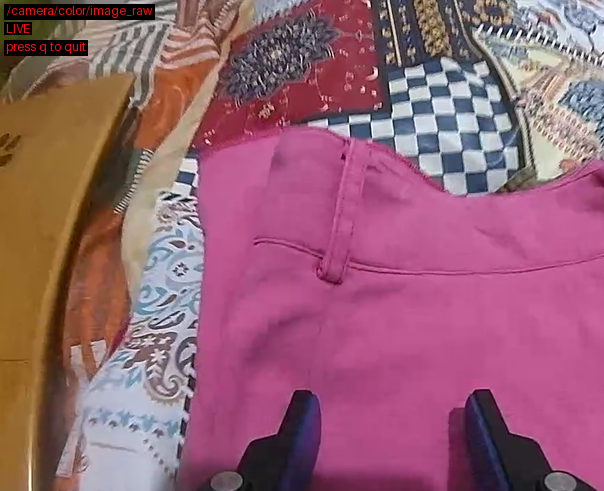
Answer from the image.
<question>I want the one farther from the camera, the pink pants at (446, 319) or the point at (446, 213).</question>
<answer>the point at (446, 213)</answer>
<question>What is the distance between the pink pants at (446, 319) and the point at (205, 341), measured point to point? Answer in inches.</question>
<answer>3.0 in</answer>
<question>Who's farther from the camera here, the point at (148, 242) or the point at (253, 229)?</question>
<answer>the point at (148, 242)</answer>
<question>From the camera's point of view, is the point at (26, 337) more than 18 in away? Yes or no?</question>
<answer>no</answer>
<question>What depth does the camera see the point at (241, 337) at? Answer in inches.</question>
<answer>4.8 in</answer>
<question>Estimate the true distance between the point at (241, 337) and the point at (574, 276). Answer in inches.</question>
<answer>5.0 in</answer>
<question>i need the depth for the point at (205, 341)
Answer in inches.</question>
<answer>5.1 in</answer>
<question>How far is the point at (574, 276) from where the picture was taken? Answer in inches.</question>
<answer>5.6 in</answer>
